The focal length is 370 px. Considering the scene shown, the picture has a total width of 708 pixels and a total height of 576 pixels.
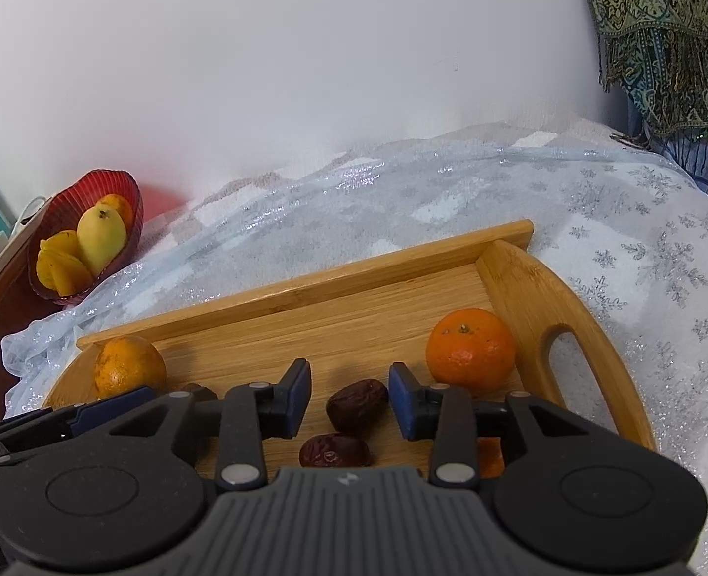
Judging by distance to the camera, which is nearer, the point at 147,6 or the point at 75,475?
the point at 75,475

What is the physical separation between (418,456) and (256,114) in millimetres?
491

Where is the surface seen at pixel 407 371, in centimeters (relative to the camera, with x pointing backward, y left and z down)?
(-12.5, -1.9, 2.9)

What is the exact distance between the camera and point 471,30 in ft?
1.299

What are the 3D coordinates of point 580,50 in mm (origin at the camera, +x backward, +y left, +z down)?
(-394, -347, -360)

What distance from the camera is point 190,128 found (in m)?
0.483

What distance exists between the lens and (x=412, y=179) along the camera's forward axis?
35.8cm

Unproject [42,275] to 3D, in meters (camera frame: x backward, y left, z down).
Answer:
(-0.351, 0.405, -0.013)

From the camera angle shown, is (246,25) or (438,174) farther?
(246,25)

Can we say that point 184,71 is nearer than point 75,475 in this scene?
No

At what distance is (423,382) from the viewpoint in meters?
0.182

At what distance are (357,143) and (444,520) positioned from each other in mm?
532

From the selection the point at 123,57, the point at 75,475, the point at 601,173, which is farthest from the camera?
the point at 123,57

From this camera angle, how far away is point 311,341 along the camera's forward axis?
224 millimetres

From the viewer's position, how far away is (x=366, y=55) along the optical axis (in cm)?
42.7

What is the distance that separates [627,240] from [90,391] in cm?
44.2

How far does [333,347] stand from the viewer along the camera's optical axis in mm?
216

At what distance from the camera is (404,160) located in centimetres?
39.1

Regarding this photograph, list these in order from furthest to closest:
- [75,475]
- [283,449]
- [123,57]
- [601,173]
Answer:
[123,57] → [601,173] → [283,449] → [75,475]

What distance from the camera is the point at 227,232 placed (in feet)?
1.268

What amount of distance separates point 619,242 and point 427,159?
0.225m

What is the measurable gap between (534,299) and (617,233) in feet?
0.427

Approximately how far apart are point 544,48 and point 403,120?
25.2 cm
